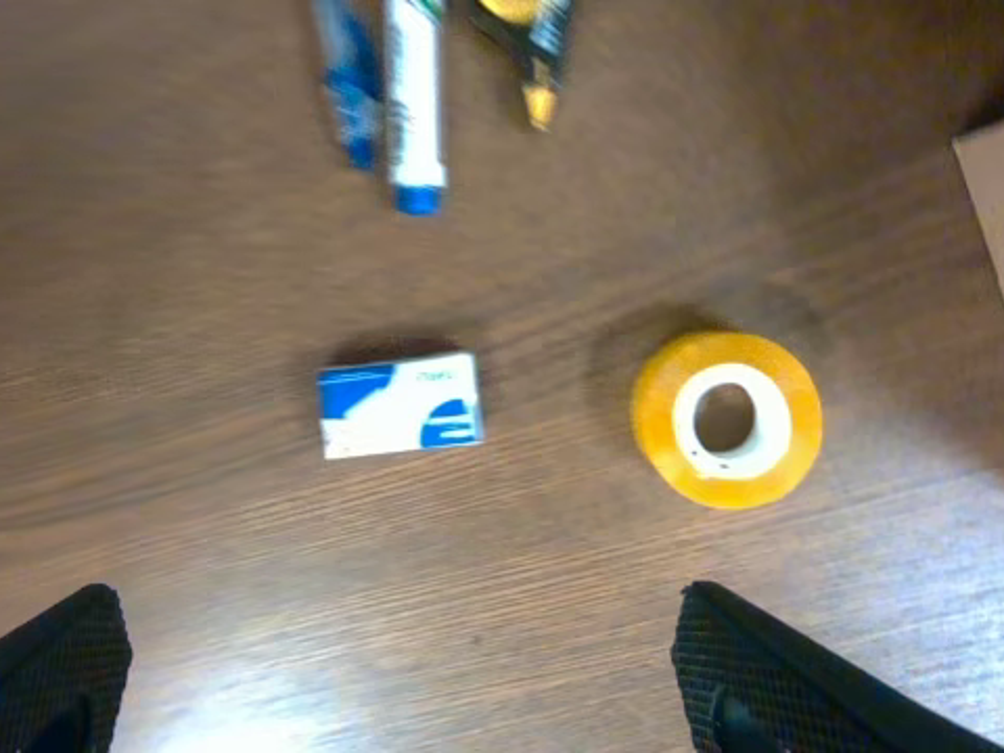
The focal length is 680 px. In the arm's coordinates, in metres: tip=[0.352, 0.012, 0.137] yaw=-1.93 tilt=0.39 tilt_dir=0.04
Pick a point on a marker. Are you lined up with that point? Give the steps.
Marker: at (415, 84)
Going straight down, the gripper lands at: (471, 440)
Offset right in the picture ≈ -0.021 m
Offset up in the picture ≈ 0.117 m
Picture right, in the arm's axes = (cos(yaw), sin(yaw)) = (cos(-1.93), sin(-1.93)) = (-0.352, -0.936)
Picture up, in the arm's axes = (-sin(yaw), cos(yaw)) = (0.936, -0.352)
Move = offset right · picture right + offset up · picture up = -0.021 · (-0.352, -0.936) + 0.117 · (0.936, -0.352) = (0.117, -0.022) m
New position = tip + move = (0.352, 0.012) + (0.117, -0.022) = (0.469, -0.010) m
Distance to move = √(0.117² + (-0.022)²) = 0.119 m
Lined up (within 0.02 m)? 0.119 ≥ 0.02, so no
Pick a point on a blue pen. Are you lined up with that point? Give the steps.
Blue pen: at (350, 53)
Going straight down, the gripper lands at: (471, 440)
Offset right in the picture ≈ -0.043 m
Offset up in the picture ≈ 0.130 m
Picture right, in the arm's axes = (cos(yaw), sin(yaw)) = (cos(-1.93), sin(-1.93)) = (-0.352, -0.936)
Picture up, in the arm's axes = (-sin(yaw), cos(yaw)) = (0.936, -0.352)
Move = offset right · picture right + offset up · picture up = -0.043 · (-0.352, -0.936) + 0.130 · (0.936, -0.352) = (0.137, -0.006) m
New position = tip + move = (0.352, 0.012) + (0.137, -0.006) = (0.489, 0.006) m
Distance to move = √(0.137² + (-0.006)²) = 0.137 m
Lined up (within 0.02 m)? 0.137 ≥ 0.02, so no
